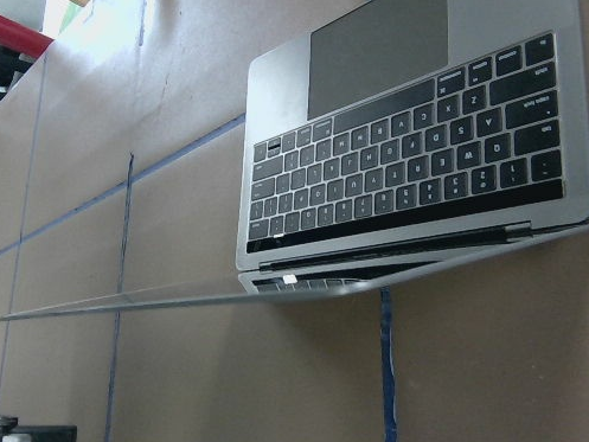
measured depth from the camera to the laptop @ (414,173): 383 mm
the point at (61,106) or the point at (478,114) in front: the point at (478,114)
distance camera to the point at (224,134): 582 mm
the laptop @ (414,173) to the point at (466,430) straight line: 171 mm
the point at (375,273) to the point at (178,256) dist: 276 mm
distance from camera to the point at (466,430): 322 mm
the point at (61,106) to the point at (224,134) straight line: 539 mm
